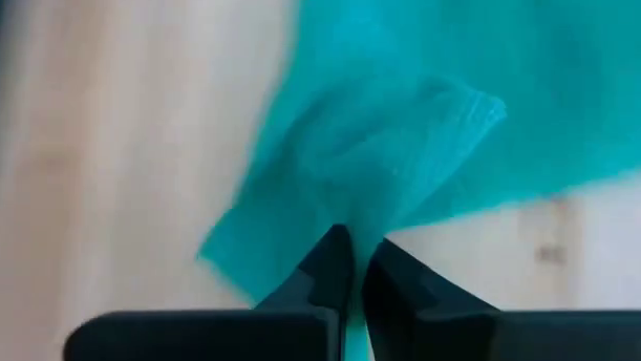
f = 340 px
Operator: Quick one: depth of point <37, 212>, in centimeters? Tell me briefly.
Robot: Roughly 14.0 centimetres from the viewpoint.
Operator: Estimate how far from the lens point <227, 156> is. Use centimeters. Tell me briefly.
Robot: Looks like 13.2 centimetres.
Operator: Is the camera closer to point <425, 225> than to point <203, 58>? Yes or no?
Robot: Yes
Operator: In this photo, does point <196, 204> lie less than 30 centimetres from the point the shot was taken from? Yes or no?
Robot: Yes
